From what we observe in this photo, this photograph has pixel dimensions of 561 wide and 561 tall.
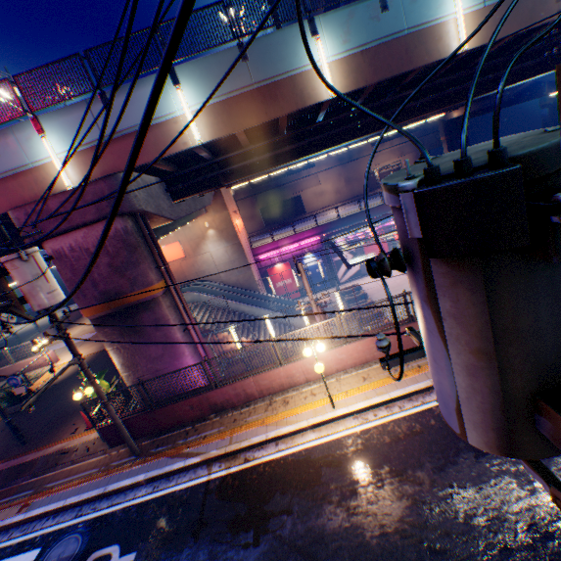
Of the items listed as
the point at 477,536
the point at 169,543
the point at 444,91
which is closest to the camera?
the point at 477,536

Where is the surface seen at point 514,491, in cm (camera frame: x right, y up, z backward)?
(494, -444, -661)

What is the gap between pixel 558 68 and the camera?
2.88 ft

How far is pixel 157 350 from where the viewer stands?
13.1 m

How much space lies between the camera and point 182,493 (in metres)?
9.64

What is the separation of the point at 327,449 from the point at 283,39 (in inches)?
519

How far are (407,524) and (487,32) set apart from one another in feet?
49.6

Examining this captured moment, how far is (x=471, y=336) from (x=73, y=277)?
13.5m

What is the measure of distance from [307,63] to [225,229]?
1935cm

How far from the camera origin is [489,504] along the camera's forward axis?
658 cm

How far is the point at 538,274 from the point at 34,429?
20332 mm

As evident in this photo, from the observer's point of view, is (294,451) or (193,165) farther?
(193,165)

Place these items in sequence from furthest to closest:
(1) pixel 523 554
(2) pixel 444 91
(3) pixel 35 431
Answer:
(3) pixel 35 431 > (2) pixel 444 91 > (1) pixel 523 554

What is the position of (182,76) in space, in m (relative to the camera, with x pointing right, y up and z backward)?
(-3.35, 7.01, -10.60)

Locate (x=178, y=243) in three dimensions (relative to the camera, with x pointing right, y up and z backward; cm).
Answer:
(-923, 345, -2882)

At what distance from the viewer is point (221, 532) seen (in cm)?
816

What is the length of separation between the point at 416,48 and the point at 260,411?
1398 centimetres

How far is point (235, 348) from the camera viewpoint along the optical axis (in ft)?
74.9

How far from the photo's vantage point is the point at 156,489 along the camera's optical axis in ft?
33.3

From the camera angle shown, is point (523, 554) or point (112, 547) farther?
point (112, 547)

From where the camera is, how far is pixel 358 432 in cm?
936

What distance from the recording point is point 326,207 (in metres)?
52.6

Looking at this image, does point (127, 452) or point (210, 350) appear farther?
point (210, 350)
